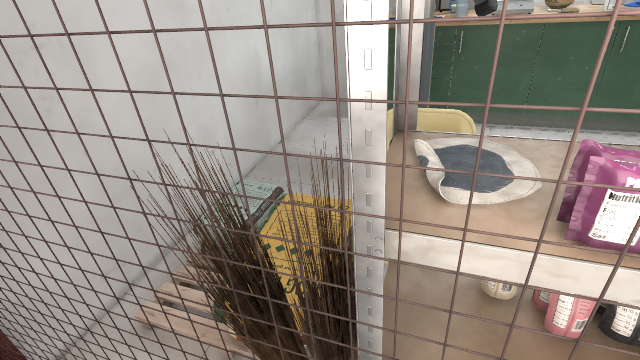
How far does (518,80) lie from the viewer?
2.836m

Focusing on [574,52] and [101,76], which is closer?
[101,76]

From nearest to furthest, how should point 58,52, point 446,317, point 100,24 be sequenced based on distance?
point 446,317
point 58,52
point 100,24

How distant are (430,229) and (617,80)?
314.2 cm

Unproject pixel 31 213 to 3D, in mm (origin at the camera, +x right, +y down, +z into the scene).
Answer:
(-1119, 130, 1343)

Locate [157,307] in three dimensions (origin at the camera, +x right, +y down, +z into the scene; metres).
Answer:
(-0.741, 0.582, 1.580)

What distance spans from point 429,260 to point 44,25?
1623 millimetres

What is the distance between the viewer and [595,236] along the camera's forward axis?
365mm

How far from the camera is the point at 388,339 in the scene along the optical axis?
64.5 cm

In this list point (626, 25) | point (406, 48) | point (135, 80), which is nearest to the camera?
point (406, 48)

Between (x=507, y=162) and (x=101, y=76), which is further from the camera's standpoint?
(x=101, y=76)

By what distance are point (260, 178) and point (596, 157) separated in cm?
244.8

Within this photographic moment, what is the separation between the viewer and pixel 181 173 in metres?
2.084

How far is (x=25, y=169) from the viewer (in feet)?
4.287

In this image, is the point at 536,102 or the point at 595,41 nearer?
the point at 595,41

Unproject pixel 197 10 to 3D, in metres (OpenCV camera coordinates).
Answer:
(-0.726, -1.005, 2.053)

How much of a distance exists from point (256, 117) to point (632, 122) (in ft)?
9.891

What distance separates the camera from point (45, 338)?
144.7cm

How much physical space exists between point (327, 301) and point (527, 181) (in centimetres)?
38.3

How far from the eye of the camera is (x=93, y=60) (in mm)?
1502

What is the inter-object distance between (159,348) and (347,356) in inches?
44.23

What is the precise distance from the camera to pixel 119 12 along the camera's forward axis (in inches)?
62.59

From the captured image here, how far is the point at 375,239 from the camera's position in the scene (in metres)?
0.432
